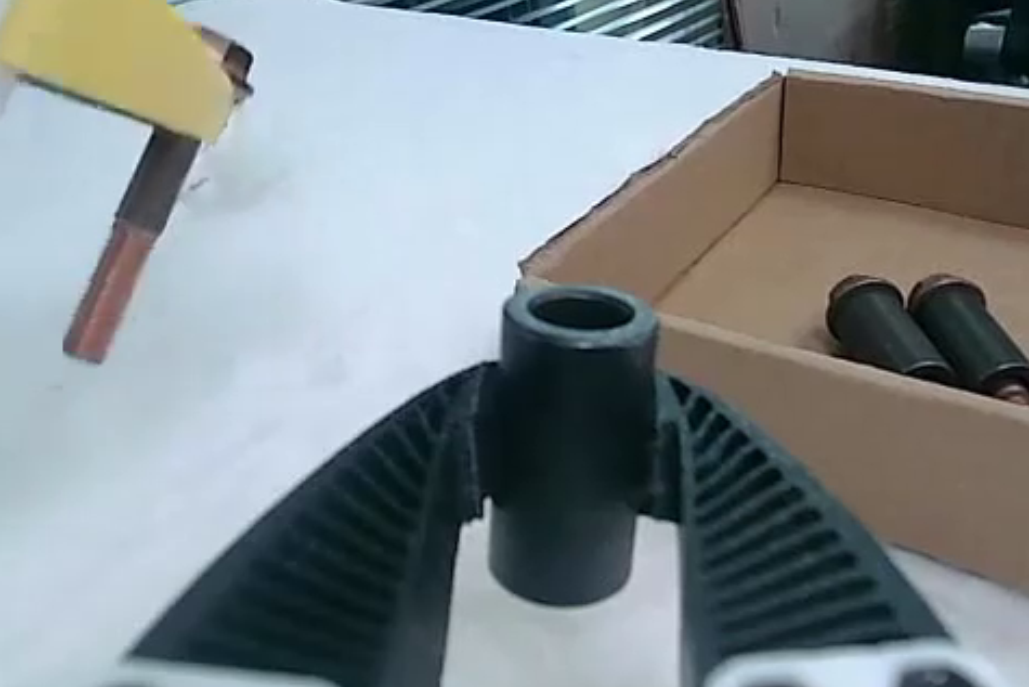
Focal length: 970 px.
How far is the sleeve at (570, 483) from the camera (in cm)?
12.2
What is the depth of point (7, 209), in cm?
38.9
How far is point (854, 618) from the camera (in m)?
0.086
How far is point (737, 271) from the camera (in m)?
0.293
